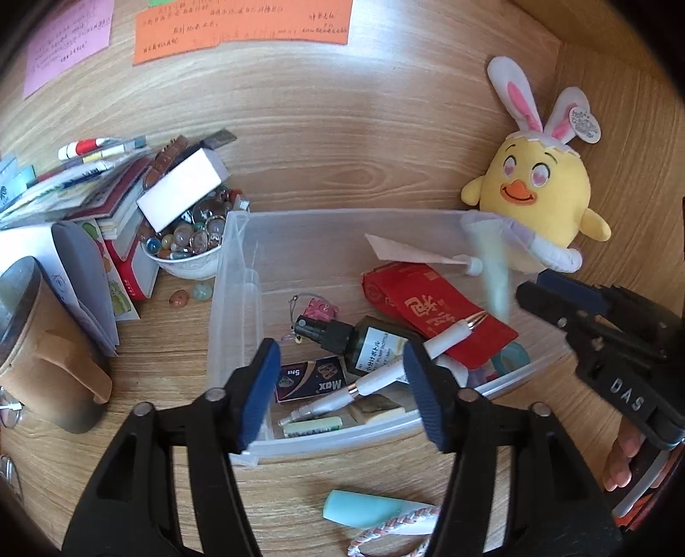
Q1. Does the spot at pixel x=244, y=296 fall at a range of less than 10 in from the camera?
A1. Yes.

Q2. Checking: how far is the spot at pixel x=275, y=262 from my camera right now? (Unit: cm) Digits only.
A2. 22.1

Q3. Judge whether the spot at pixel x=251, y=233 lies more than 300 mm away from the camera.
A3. No.

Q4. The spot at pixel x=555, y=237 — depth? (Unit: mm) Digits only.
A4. 213

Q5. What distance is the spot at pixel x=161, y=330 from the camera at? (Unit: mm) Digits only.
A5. 189

